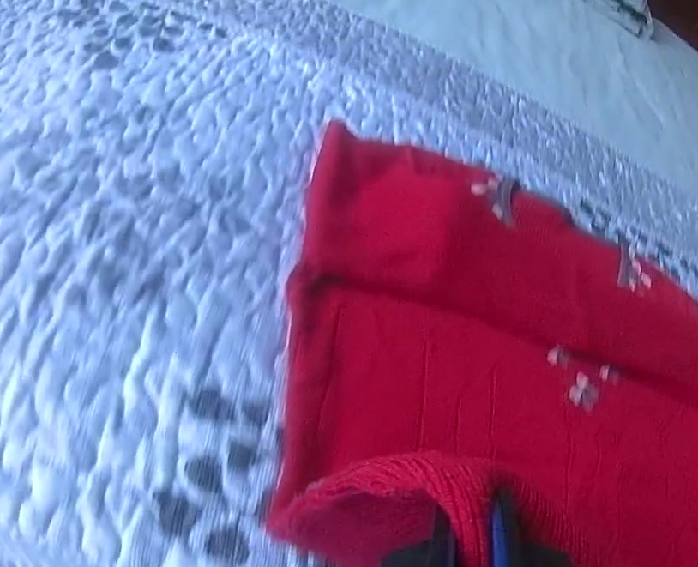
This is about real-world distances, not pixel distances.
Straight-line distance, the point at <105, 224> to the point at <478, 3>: 0.75 m.
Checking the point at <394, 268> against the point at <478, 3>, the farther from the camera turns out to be the point at <478, 3>.
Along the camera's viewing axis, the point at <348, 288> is 0.34 m out.
